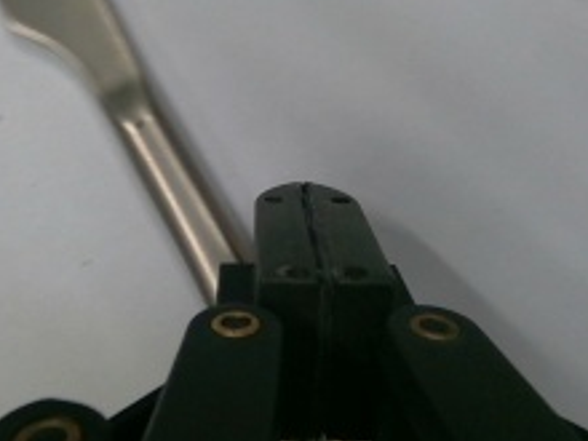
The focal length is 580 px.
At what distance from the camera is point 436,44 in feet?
0.412

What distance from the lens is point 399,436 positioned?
7.2cm

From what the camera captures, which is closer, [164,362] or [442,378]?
[442,378]

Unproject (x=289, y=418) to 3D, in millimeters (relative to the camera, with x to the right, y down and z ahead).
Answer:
(-1, 26, 79)

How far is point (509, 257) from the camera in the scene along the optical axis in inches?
4.73

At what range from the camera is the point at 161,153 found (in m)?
0.117

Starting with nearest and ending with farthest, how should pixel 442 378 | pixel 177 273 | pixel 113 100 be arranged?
pixel 442 378 → pixel 177 273 → pixel 113 100

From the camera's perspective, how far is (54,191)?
0.382ft

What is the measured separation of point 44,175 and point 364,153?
6.7cm

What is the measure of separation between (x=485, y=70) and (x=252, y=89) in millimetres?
50

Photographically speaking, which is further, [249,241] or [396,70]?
[396,70]

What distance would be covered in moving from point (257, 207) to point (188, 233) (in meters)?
0.013

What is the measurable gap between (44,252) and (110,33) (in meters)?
0.049

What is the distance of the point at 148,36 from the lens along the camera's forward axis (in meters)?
0.122

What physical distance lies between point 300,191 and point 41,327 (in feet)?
0.195

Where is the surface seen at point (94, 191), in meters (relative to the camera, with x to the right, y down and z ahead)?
(-0.041, -0.006, 0.117)

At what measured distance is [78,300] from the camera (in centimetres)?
11.4

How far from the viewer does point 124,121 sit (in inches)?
4.65

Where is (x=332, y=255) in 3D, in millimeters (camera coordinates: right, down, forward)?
(5, 5, 81)

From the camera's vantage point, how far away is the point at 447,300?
0.117 meters

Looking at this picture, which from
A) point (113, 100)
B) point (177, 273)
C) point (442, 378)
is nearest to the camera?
point (442, 378)

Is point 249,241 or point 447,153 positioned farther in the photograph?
point 447,153

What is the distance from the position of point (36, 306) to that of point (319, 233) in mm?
63
